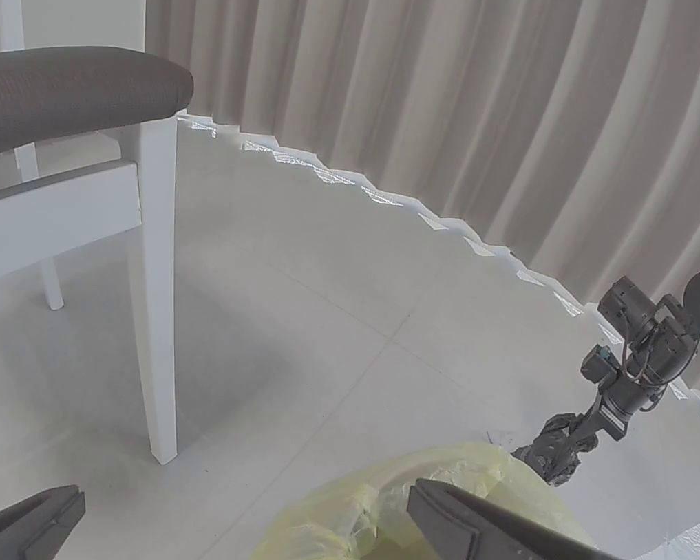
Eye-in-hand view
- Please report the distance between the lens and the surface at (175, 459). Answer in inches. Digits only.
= 15.3
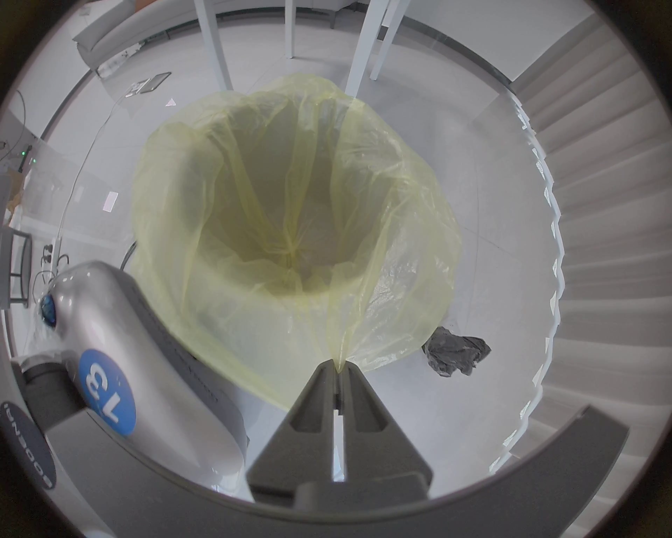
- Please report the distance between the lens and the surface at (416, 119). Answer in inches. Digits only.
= 18.1
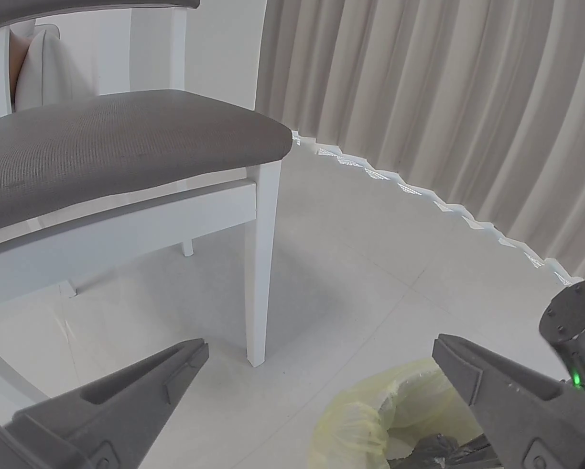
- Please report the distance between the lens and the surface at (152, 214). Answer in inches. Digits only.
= 7.4
